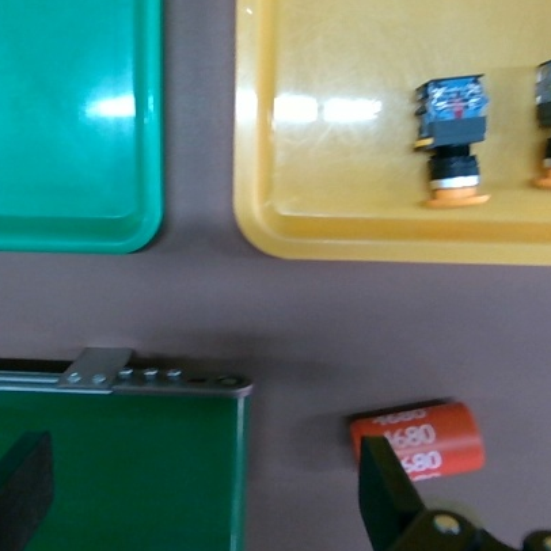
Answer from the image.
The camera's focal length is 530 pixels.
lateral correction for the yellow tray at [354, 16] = right
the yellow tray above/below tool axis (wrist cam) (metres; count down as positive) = -0.192
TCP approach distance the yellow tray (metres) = 0.191
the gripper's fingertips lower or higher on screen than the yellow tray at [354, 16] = lower
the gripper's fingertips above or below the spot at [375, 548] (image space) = above
